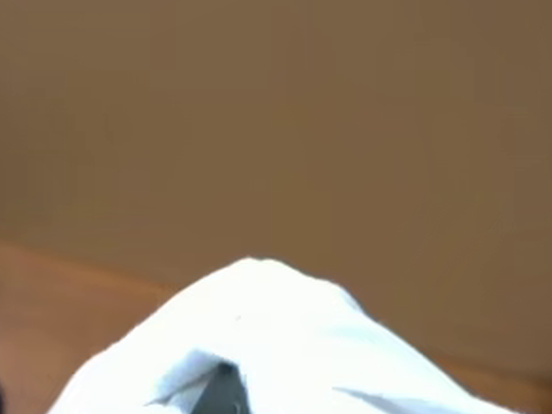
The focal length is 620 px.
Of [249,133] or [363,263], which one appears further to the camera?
[363,263]

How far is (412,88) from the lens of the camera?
23.75 inches

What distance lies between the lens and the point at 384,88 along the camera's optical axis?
607mm

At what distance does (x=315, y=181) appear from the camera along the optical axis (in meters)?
0.69

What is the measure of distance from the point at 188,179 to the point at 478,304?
1.305ft

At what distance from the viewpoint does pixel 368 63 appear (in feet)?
1.94

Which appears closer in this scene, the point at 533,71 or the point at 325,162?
the point at 533,71

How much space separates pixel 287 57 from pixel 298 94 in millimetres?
42

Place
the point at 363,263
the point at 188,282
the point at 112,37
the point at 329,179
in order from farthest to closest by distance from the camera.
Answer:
the point at 188,282 > the point at 363,263 > the point at 329,179 > the point at 112,37

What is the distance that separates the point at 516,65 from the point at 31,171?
0.55 m

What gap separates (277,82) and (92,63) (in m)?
0.19

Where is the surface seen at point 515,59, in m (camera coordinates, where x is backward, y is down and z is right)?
(-0.573, -0.139, 0.226)

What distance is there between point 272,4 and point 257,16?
19mm

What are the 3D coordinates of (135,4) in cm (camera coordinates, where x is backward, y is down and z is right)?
(-57.9, -19.4, -13.5)

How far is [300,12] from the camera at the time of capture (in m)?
0.56

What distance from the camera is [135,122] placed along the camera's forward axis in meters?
0.66

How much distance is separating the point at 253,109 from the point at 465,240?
0.966ft

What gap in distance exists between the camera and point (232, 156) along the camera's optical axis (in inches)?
26.80

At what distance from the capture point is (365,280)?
0.78 m

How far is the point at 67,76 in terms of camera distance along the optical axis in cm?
63.8

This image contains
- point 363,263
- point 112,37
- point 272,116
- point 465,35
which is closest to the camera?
point 465,35

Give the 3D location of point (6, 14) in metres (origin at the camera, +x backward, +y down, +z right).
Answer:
(-0.599, -0.192, -0.268)
